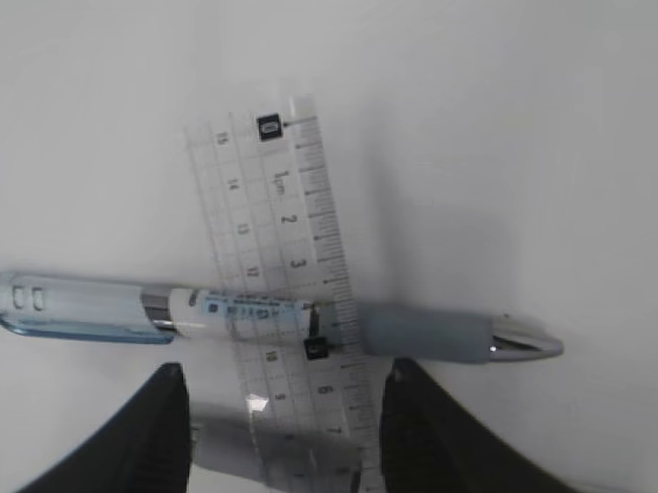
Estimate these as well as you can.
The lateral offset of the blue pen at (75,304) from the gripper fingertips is 5 cm left.
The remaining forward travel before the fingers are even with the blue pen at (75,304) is 2 cm.
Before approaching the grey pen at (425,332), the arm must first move 3 cm right and 1 cm up.
